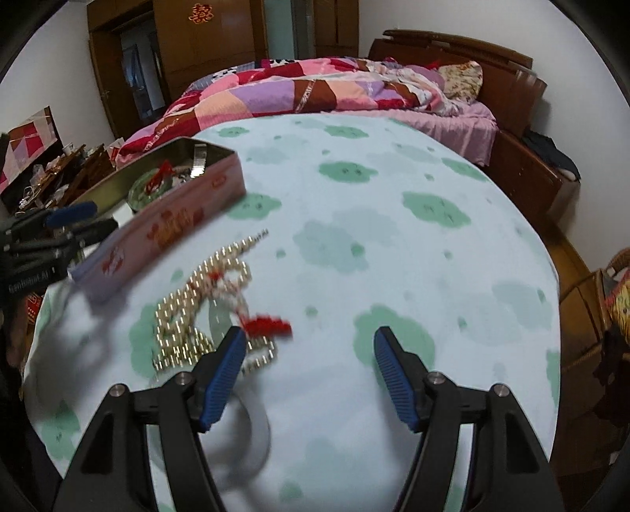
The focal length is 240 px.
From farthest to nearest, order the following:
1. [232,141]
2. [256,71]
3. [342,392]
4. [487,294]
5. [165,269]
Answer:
[256,71], [232,141], [165,269], [487,294], [342,392]

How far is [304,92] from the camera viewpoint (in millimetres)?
772

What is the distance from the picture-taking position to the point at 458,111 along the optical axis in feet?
3.028

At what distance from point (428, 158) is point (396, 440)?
313 millimetres

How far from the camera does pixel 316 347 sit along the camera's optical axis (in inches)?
5.35

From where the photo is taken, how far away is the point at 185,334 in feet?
0.466

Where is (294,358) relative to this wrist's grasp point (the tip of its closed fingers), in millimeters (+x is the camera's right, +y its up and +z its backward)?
(-9, -15, -3)

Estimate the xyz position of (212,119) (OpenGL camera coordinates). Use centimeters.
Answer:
(-35.2, 55.1, -71.8)

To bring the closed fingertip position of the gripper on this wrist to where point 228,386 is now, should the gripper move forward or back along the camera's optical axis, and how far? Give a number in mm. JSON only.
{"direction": "back", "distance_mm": 43}

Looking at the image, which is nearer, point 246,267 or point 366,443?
point 366,443

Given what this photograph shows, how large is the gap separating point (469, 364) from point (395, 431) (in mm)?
61

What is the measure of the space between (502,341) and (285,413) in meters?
0.146

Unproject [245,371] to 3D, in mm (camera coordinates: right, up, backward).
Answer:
(-36, -59, -128)

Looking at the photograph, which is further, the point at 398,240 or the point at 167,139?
the point at 167,139

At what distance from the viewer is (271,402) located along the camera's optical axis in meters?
0.116

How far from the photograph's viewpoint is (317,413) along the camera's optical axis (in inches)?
4.35

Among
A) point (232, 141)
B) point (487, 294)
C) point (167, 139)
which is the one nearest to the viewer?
point (487, 294)

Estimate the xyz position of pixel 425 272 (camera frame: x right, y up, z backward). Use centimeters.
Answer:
(8.7, -0.2, -16.3)

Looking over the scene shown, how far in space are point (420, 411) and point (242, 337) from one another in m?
0.085

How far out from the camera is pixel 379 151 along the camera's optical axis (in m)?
0.277

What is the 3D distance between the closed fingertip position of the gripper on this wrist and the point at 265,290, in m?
0.051

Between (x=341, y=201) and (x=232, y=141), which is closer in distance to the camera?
(x=341, y=201)

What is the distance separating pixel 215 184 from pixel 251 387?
0.580ft

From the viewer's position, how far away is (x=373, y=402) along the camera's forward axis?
0.366ft

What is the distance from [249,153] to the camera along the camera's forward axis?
298mm

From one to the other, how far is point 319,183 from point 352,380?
193 millimetres

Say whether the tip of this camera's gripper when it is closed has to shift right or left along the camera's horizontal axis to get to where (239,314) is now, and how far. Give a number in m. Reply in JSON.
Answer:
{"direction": "left", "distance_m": 0.046}
